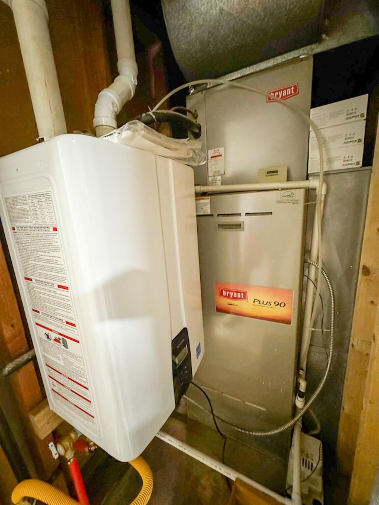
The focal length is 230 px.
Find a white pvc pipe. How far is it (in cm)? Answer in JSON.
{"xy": [219, 466], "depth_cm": 73.9}
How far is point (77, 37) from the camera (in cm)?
67.4
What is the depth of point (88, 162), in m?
0.367
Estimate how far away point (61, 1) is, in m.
0.633
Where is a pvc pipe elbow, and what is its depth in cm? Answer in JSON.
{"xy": [115, 96], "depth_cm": 57.8}
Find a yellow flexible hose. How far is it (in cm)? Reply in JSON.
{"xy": [65, 499], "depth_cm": 52.5}
